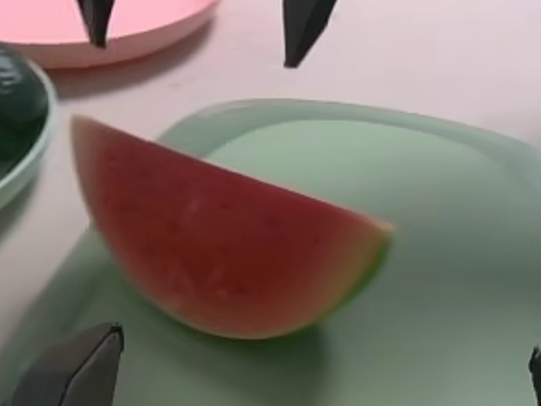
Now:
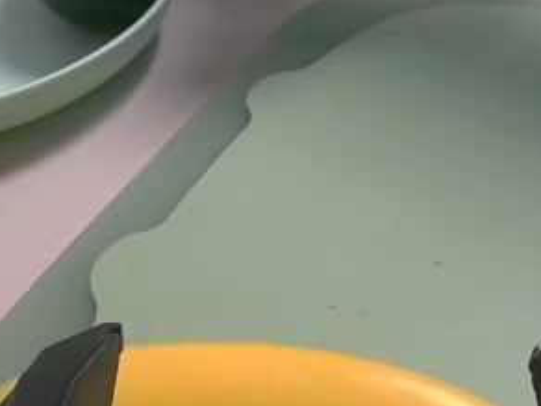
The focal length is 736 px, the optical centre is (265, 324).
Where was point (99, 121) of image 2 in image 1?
[0, 243]
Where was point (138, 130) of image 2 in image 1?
[37, 249]
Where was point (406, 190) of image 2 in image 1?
hidden
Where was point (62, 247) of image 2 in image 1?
out of view
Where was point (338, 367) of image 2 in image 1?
out of view
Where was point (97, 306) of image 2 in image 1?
out of view
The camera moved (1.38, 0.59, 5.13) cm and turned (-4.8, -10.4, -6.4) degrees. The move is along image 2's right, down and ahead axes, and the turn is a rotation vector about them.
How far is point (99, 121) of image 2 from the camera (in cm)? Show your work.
Same point in image 1: (0, 243)
Lens distortion: small
Corrected for the turn = (0, 243) rotated by (4.8, 10.4, 6.4) degrees = (154, 164)
Disparity in x = 154 - 99 = 55 px
Pixels from centre = 154 - 265 = -111 px
Depth = (focal length * move right - pixels from centre * move ahead) / disparity = (736 * 1.38 - (-111) * 5.13) / 55 = (1015.68 - (-569.43)) / 55 = 1585.11 / 55 = 28.8 cm
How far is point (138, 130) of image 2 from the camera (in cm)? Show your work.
Same point in image 1: (37, 249)
Lens distortion: small
Corrected for the turn = (37, 249) rotated by (4.8, 10.4, 6.4) degrees = (188, 173)
Disparity in x = 188 - 138 = 50 px
Pixels from centre = 188 - 265 = -77 px
Depth = (focal length * move right - pixels from centre * move ahead) / disparity = (736 * 1.38 - (-77) * 5.13) / 50 = (1015.68 - (-395.01)) / 50 = 1410.69 / 50 = 28.2 cm
